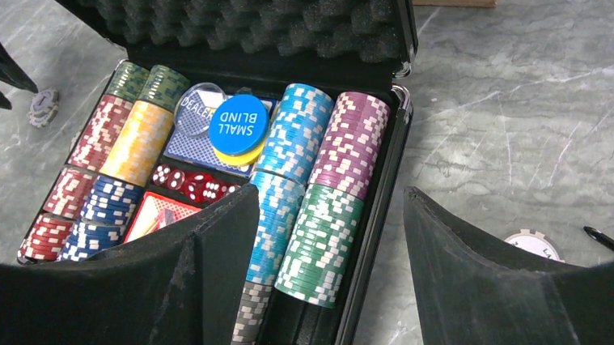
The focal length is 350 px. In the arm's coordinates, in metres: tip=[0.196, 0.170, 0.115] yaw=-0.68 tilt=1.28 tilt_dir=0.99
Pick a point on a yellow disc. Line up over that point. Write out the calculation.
Yellow disc: at (244, 159)
Where the gripper would land: (374, 225)
Error right in the picture ≈ -0.097 m
Error up in the picture ≈ 0.054 m
Picture right, in the arm's axes = (cos(yaw), sin(yaw)) = (cos(-0.68), sin(-0.68)) = (0.778, -0.629)
Picture up, in the arm's axes = (-sin(yaw), cos(yaw)) = (0.629, 0.778)
Move = error right · picture right + error up · picture up = -0.097 · (0.778, -0.629) + 0.054 · (0.629, 0.778) = (-0.042, 0.103) m
New position = tip + move = (0.196, 0.170) + (-0.042, 0.103) = (0.154, 0.273) m
Length of the move = √((-0.042)² + 0.103²) = 0.111 m
Already lined up (within 0.02 m)? 0.111 ≥ 0.02, so no
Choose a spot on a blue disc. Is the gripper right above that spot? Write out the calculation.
Blue disc: at (239, 121)
Where the gripper would land: (374, 225)
Error right in the picture ≈ -0.100 m
Error up in the picture ≈ 0.082 m
Picture right, in the arm's axes = (cos(yaw), sin(yaw)) = (cos(-0.68), sin(-0.68)) = (0.778, -0.629)
Picture up, in the arm's axes = (-sin(yaw), cos(yaw)) = (0.629, 0.778)
Move = error right · picture right + error up · picture up = -0.100 · (0.778, -0.629) + 0.082 · (0.629, 0.778) = (-0.026, 0.127) m
New position = tip + move = (0.196, 0.170) + (-0.026, 0.127) = (0.170, 0.297) m
Length of the move = √((-0.026)² + 0.127²) = 0.130 m
Lined up (within 0.02 m)? 0.130 ≥ 0.02, so no
